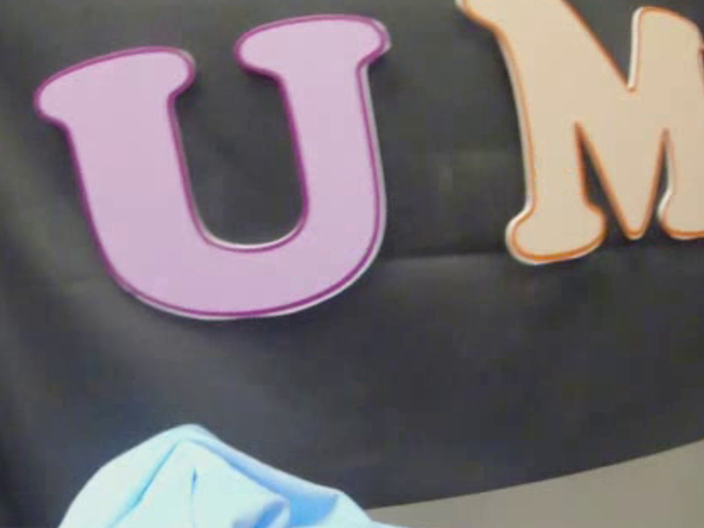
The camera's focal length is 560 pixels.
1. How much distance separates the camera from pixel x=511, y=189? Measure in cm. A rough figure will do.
47
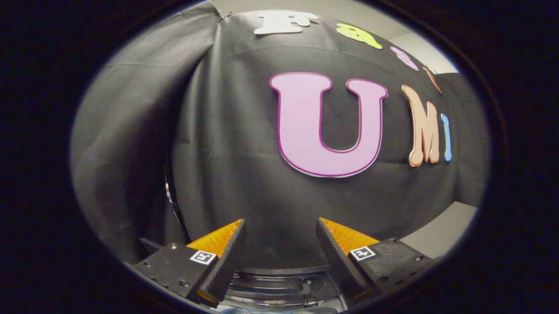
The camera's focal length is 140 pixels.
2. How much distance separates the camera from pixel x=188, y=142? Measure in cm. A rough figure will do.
27
